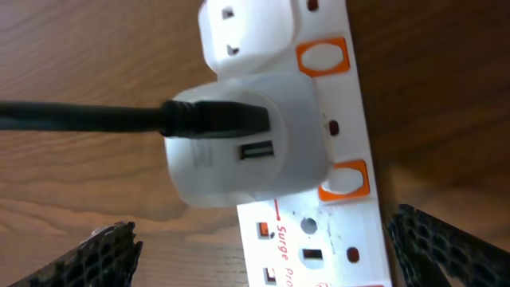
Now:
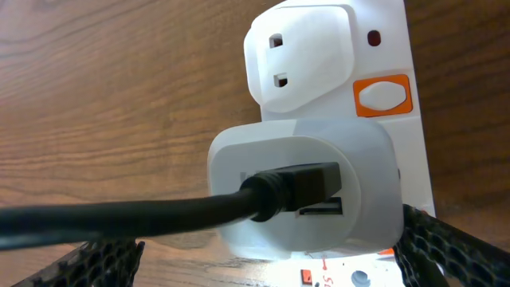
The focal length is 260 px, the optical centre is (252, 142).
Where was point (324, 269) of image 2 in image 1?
[278, 219]
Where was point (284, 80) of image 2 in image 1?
[236, 49]
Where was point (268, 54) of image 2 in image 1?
[222, 25]
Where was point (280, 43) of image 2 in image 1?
[232, 14]
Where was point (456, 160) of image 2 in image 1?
[395, 116]
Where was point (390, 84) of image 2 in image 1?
[329, 46]
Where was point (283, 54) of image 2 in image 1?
[234, 24]
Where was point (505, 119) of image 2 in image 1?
[434, 76]
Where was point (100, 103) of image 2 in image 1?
[77, 88]
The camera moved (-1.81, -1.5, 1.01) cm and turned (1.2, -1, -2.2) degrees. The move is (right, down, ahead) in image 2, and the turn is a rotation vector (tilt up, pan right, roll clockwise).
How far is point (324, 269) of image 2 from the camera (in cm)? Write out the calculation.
Same point in image 1: (278, 219)
Lens distortion: small
Without the rotation = (278, 219) rotated by (-1.2, 1, 2.2) degrees = (280, 226)
Shift in x = 280 - 324 = -44 px
Pixels from centre = 280 - 252 = 28 px
Depth = (focal length * move right - pixels from centre * move ahead) / shift = (260 * (-1.81) - 28 * 1.01) / (-44) = (-470.6 - 28.28) / (-44) = -498.88 / (-44) = 11.3 cm
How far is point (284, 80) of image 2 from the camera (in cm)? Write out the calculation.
Same point in image 1: (236, 49)
Lens distortion: small
Without the rotation = (236, 49) rotated by (-1.2, 1, 2.2) degrees = (244, 55)
Shift in x = 244 - 284 = -40 px
Pixels from centre = 244 - 252 = -8 px
Depth = (focal length * move right - pixels from centre * move ahead) / shift = (260 * (-1.81) - (-8) * 1.01) / (-40) = (-470.6 - (-8.08)) / (-40) = -462.52 / (-40) = 11.6 cm
